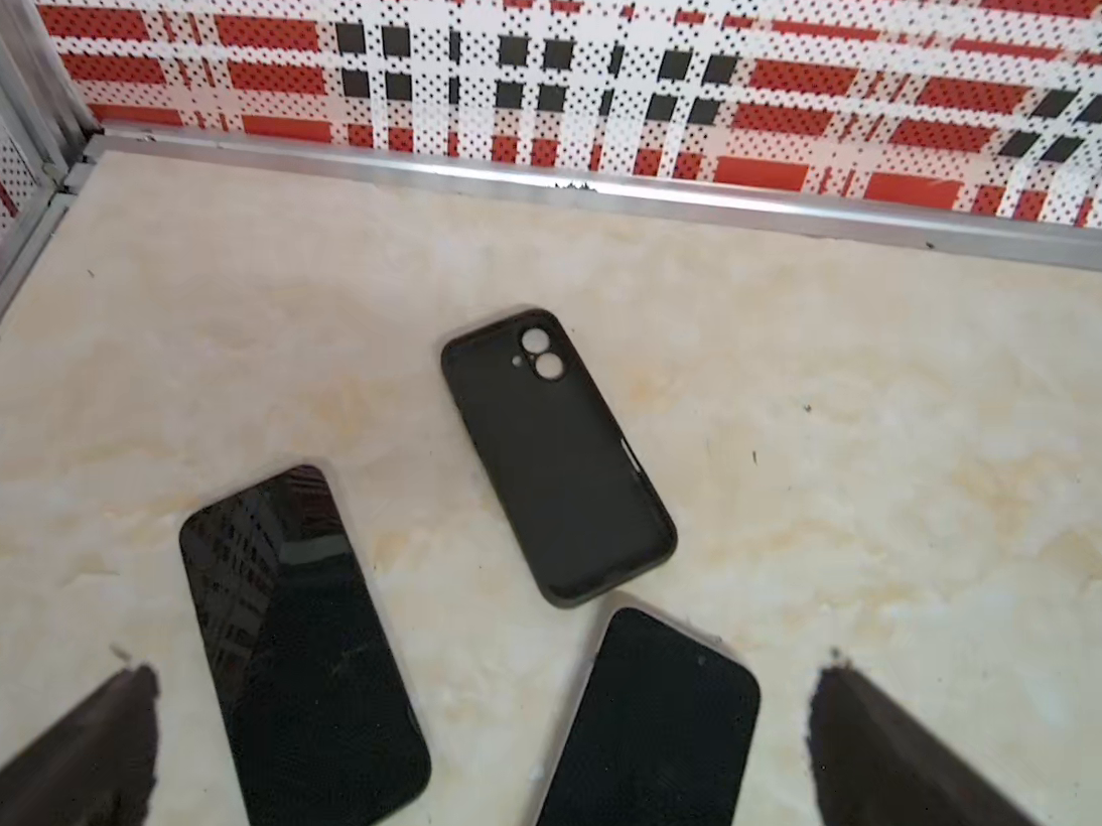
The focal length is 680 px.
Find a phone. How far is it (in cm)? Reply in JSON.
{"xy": [323, 734], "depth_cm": 28.4}
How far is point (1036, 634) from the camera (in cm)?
32.5
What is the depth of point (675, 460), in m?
0.368
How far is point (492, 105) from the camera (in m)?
0.496
